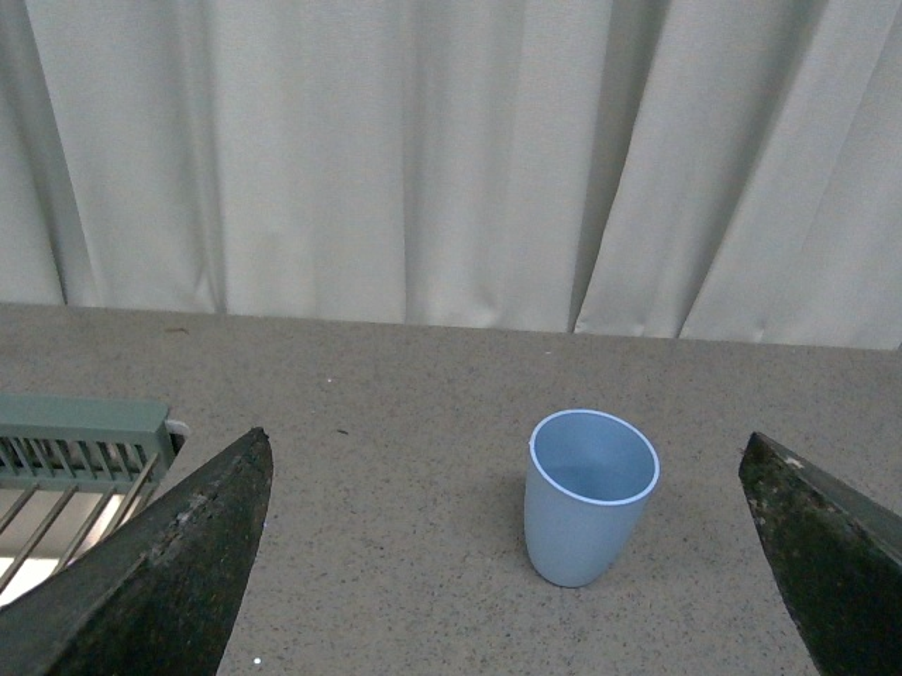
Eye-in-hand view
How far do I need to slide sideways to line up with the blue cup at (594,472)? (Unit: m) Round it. About 0.09 meters right, I think.
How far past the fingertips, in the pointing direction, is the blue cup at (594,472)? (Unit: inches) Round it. The blue cup at (594,472): 9 inches.
